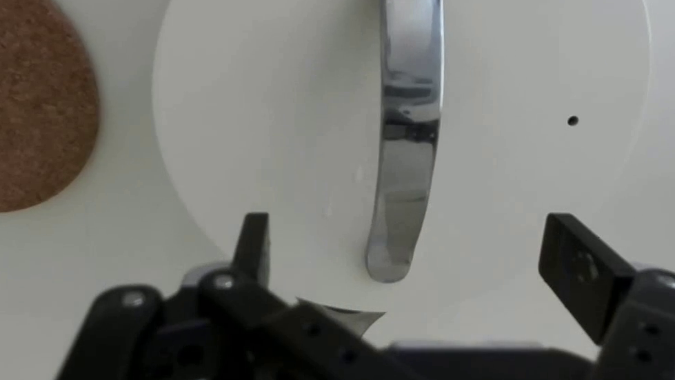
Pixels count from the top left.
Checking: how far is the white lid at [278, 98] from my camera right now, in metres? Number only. 0.205
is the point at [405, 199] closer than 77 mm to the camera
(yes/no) No
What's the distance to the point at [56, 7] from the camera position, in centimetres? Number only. 29.7
